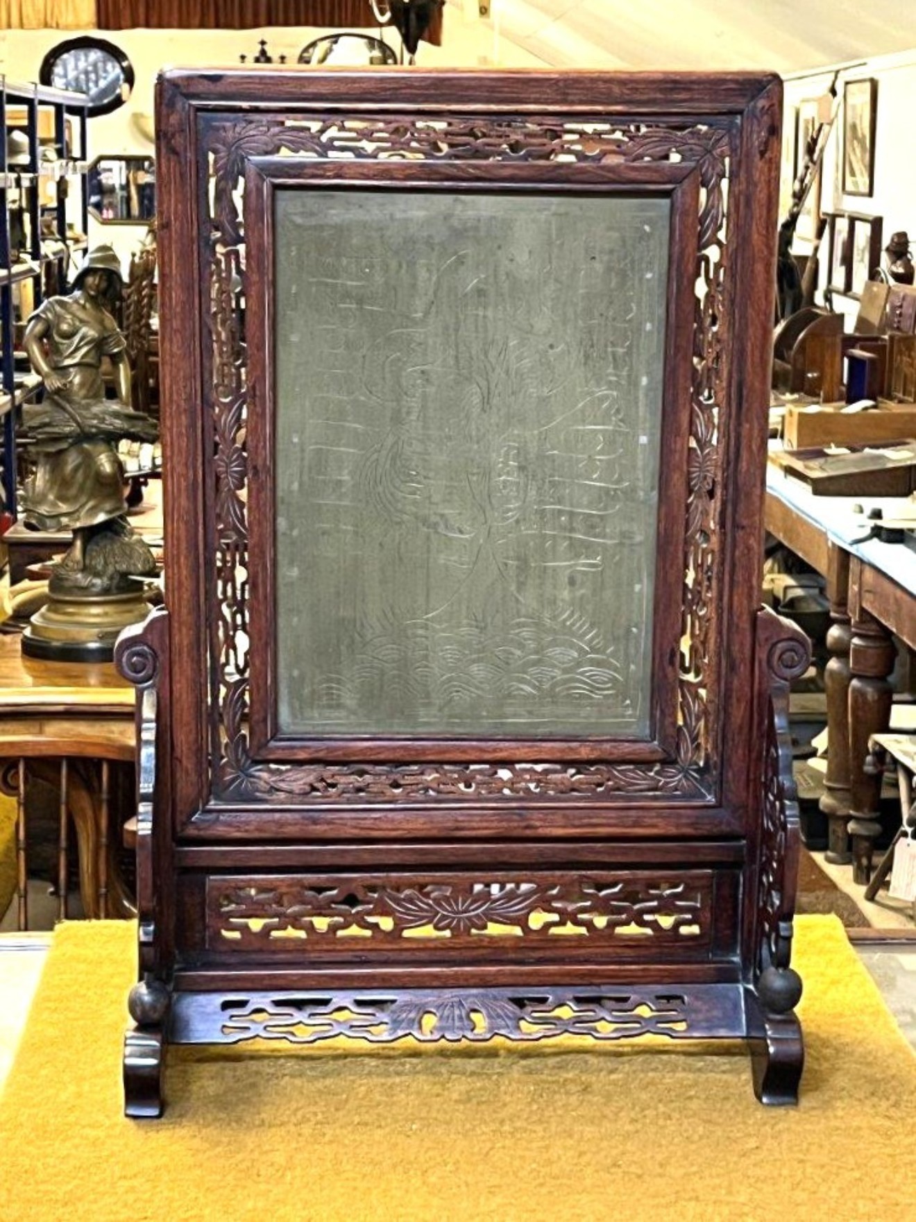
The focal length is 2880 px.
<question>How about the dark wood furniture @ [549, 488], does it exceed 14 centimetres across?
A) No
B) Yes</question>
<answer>B</answer>
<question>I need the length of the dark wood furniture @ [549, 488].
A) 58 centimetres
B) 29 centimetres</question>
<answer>A</answer>
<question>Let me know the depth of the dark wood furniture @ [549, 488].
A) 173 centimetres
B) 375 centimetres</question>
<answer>A</answer>
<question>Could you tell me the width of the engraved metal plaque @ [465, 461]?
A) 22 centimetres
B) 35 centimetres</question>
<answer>A</answer>
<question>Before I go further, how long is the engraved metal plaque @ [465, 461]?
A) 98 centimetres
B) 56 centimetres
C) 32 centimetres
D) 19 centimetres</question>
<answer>C</answer>
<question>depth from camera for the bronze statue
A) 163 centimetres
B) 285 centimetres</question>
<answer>B</answer>
